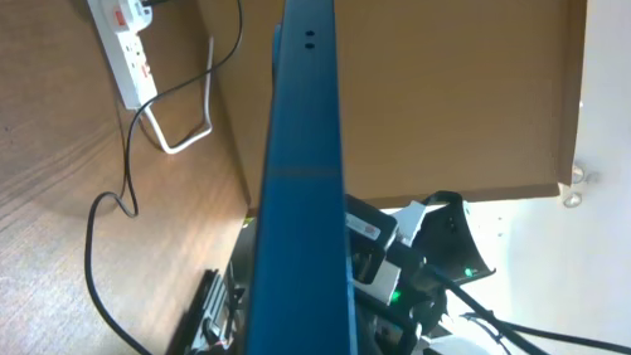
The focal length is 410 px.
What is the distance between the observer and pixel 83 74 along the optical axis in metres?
0.483

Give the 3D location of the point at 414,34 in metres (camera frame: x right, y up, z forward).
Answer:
(0.211, 0.303, 0.854)

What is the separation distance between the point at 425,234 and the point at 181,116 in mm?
557

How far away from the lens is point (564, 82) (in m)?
0.876

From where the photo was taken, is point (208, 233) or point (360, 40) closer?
point (208, 233)

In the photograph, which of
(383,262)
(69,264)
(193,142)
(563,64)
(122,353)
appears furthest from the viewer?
(563,64)

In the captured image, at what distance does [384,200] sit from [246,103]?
421 mm

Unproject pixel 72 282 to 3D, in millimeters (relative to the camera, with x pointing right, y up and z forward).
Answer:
(-255, -110, 432)

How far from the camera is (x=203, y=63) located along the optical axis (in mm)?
873

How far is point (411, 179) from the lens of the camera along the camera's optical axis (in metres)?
1.020

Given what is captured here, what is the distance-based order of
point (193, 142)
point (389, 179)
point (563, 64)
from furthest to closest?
point (389, 179), point (563, 64), point (193, 142)

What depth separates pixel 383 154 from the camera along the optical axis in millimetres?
993

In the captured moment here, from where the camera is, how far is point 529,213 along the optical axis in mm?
3013

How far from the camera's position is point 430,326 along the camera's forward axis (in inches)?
13.17

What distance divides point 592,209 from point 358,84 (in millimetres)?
2831

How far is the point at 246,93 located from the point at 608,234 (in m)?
3.178

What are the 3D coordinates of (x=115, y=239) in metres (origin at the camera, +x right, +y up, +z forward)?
(-0.249, -0.077, 0.511)

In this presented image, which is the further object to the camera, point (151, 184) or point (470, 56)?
point (470, 56)

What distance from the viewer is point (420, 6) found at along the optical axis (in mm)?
827

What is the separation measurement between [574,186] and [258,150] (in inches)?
107.27

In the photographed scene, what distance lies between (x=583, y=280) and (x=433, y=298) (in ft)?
11.795

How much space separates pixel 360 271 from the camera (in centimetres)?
24.5

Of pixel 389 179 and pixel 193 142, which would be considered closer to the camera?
pixel 193 142
